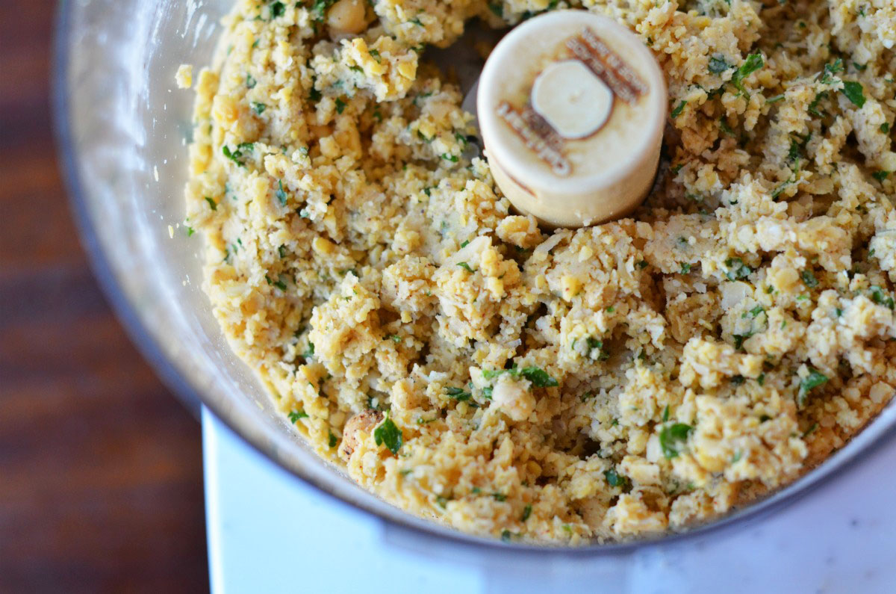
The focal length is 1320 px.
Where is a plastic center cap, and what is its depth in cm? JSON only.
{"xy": [572, 117], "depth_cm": 28.7}
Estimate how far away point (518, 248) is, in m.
0.30
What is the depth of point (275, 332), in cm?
30.8
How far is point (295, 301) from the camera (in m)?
0.31
